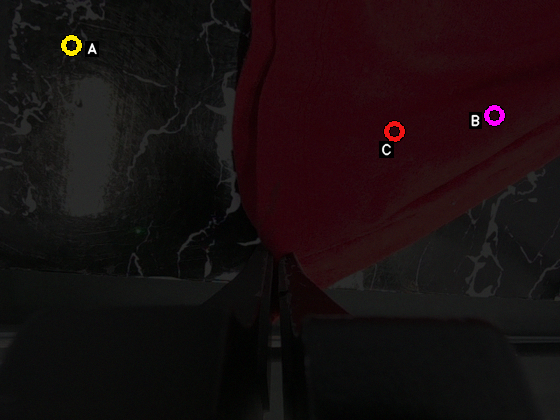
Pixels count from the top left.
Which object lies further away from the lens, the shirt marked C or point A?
the shirt marked C
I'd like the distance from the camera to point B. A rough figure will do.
6 in
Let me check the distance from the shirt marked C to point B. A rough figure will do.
2 in
